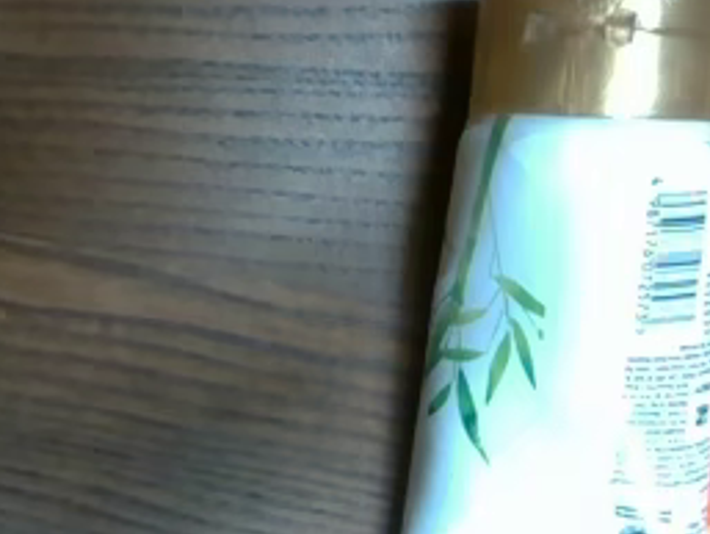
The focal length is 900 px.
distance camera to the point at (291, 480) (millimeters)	217
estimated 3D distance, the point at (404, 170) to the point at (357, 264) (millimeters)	24
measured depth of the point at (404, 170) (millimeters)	209
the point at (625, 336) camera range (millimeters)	177
